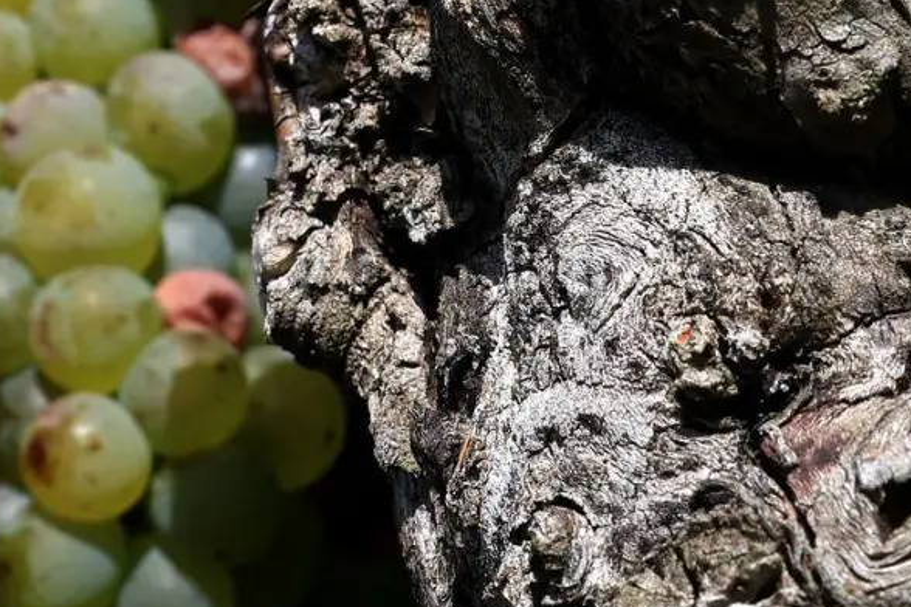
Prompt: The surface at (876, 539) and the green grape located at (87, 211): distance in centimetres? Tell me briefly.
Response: Around 10.1 cm, point to point.

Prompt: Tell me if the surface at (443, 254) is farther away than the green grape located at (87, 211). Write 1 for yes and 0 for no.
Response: 0

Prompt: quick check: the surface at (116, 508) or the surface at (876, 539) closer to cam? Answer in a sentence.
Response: I'd say the surface at (876, 539).

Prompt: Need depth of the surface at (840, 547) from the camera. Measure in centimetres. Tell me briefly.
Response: Looks like 23.2 cm.

